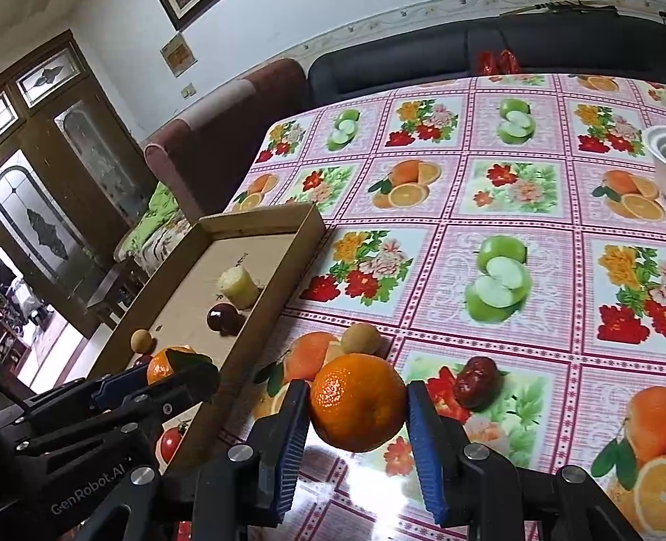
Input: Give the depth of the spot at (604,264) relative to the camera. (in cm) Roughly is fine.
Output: About 19 cm.
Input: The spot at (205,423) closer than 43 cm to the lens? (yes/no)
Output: Yes.
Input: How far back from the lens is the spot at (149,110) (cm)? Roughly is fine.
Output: About 252 cm.
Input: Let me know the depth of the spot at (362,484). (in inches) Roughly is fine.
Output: About 7 in.
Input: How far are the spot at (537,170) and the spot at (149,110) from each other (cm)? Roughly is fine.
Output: About 325 cm.
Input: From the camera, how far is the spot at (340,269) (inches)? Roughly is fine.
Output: About 12 in.
